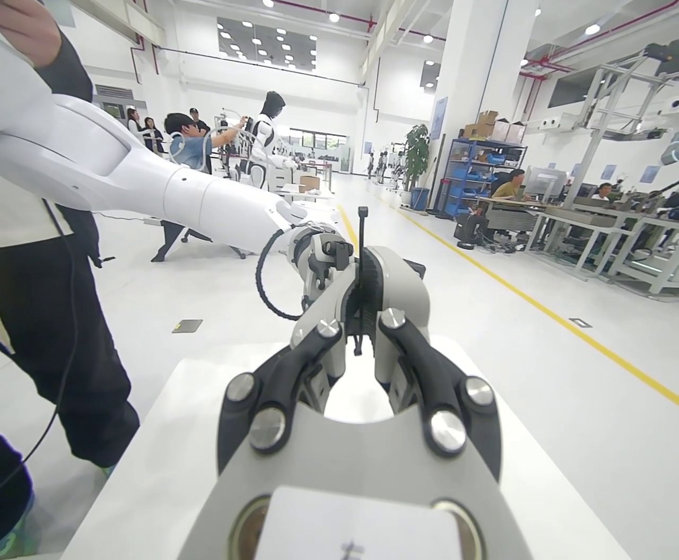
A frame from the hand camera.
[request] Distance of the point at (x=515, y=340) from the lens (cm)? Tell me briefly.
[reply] From where the picture was taken, the point at (x=515, y=340) is about 172.4cm away.
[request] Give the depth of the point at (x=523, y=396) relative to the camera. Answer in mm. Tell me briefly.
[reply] The camera sees the point at (x=523, y=396) at a depth of 1288mm.
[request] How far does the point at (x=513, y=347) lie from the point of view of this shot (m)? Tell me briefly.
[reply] Along the camera's viewing axis, the point at (x=513, y=347) is 1.642m out.
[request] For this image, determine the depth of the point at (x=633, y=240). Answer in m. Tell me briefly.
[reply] In this image, the depth of the point at (x=633, y=240) is roughly 2.761m.
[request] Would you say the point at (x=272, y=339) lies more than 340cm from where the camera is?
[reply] no
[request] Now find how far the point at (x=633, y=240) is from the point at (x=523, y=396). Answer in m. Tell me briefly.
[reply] The estimated distance from the point at (x=633, y=240) to the point at (x=523, y=396) is 2.908m.
